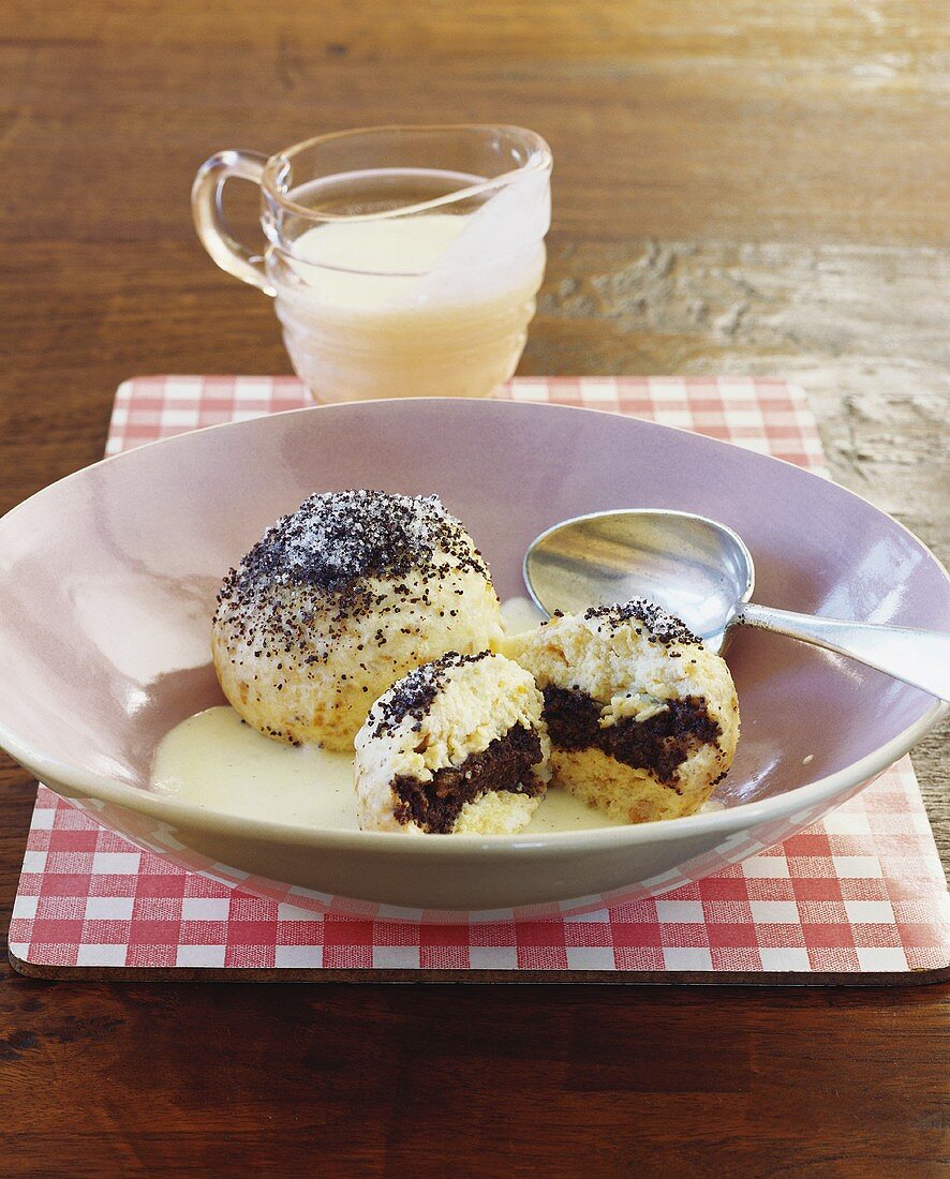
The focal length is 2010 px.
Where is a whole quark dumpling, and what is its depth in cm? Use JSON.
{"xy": [346, 611], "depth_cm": 51.1}
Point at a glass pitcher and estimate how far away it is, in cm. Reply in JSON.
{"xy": [394, 254], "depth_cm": 64.0}
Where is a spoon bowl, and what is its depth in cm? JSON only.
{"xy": [644, 567], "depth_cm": 54.7}
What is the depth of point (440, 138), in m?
0.667
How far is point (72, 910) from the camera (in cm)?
47.7
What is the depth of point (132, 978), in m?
0.462
